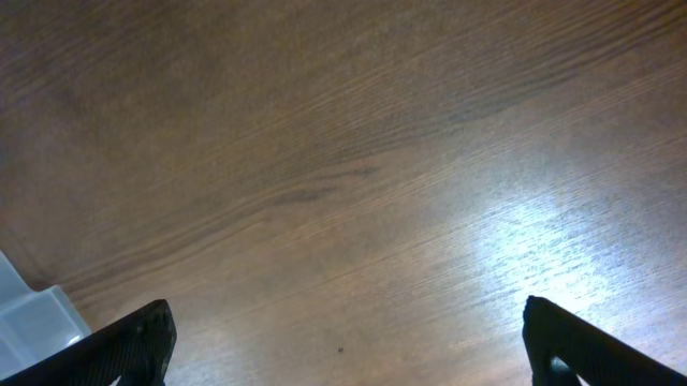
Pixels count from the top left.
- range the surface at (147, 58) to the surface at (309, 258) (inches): 8.2
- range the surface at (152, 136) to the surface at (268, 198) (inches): 4.2
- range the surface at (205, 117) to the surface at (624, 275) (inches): 14.9
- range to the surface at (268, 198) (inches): 11.6
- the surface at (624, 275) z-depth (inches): 11.8
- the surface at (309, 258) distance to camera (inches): 12.1
